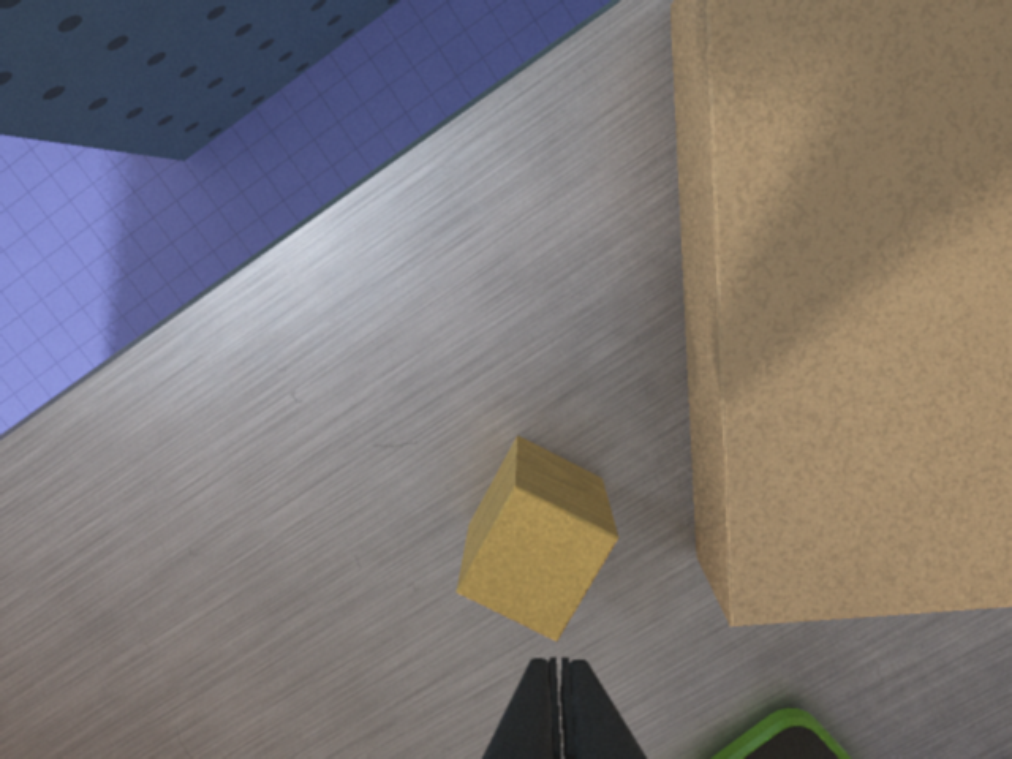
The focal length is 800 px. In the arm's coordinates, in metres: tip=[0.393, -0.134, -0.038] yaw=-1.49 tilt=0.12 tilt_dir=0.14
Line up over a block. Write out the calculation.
Block: pixel (536, 539)
Where the gripper would land: (552, 588)
Error right in the image ≈ -0.005 m
Error up in the image ≈ 0.013 m
Image right, in the arm's axes = (cos(yaw), sin(yaw)) = (cos(-1.49), sin(-1.49)) = (0.081, -0.997)
Image up, in the arm's axes = (-sin(yaw), cos(yaw)) = (0.997, 0.081)
Move = error right × image right + error up × image up = -0.005 × (0.081, -0.997) + 0.013 × (0.997, 0.081) = (0.013, 0.006) m
Goal = tip + move = (0.393, -0.134) + (0.013, 0.006) = (0.406, -0.128) m
Length of the move = √(0.013² + 0.006²) = 0.014 m
Lined up before moving (within 0.02 m)? 0.014 < 0.02, so yes
